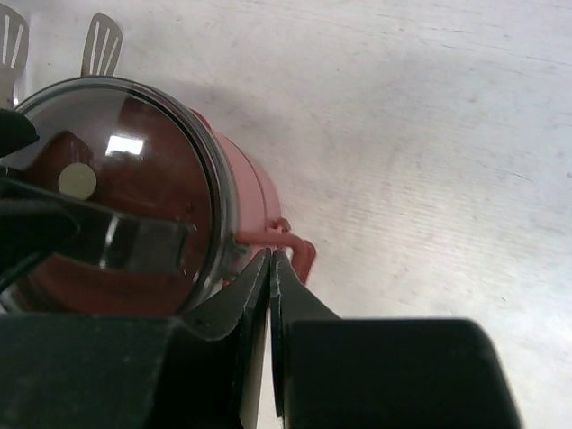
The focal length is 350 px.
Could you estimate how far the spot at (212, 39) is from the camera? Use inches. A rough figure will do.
13 inches.

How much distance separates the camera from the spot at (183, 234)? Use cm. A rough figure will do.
16 centimetres.

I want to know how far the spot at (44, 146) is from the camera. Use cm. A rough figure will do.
18 centimetres.

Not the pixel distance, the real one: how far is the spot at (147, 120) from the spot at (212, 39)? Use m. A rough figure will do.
0.19 metres.

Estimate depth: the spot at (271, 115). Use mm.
316 millimetres.

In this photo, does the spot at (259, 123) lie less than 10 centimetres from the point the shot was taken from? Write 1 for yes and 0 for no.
0

